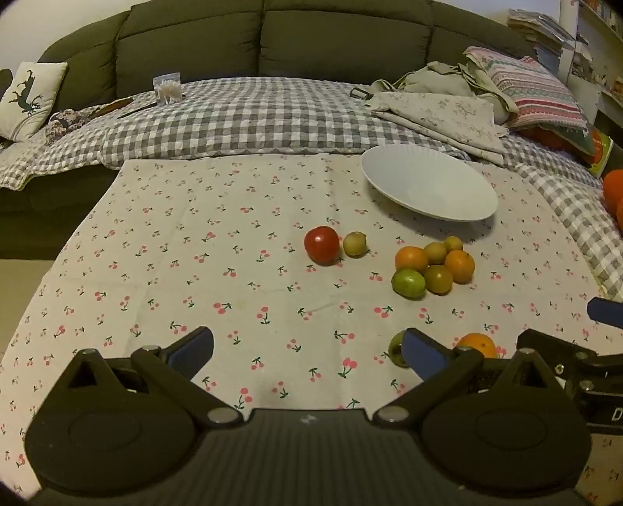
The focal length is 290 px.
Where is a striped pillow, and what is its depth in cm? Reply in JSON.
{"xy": [518, 85], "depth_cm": 51.9}
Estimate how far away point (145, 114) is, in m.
0.515
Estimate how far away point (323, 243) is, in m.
0.299
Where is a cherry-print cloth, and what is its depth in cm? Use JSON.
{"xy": [182, 246], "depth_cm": 32.6}
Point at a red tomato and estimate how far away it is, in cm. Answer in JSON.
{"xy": [321, 239], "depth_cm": 29.9}
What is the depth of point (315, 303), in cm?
27.3
